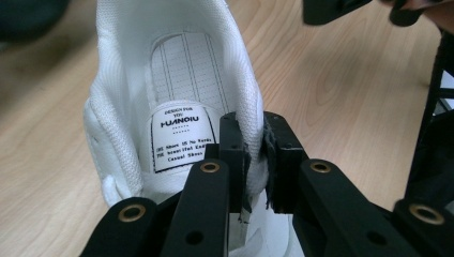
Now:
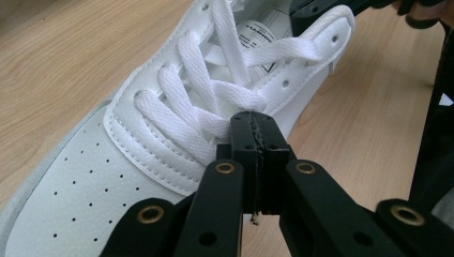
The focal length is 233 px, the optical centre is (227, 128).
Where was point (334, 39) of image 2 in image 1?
moved
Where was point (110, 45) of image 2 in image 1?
hidden
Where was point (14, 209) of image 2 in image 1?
out of view
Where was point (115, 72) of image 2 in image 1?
hidden
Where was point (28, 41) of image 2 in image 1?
[30, 114]
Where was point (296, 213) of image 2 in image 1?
on the gripper
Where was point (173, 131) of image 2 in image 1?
hidden
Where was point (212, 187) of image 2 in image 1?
on the gripper
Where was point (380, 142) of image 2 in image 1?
[373, 162]
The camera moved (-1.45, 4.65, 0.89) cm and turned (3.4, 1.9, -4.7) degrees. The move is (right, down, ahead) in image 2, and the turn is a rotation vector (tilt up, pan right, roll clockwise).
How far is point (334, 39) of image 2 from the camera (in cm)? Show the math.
Same point in image 1: it moved, so can't triangulate
Depth ≈ 11.5 cm
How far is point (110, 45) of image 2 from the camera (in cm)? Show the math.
Same point in image 1: hidden, so can't triangulate
Depth ≈ 17.5 cm
